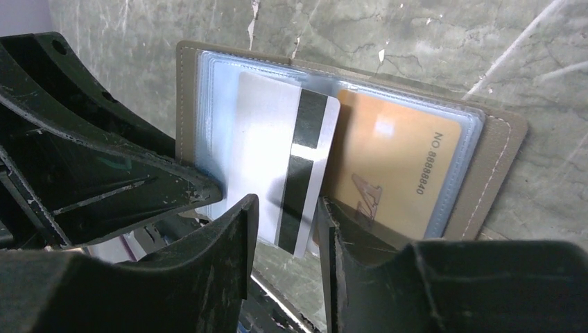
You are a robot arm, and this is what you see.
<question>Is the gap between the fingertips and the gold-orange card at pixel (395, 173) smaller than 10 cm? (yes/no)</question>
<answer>yes</answer>
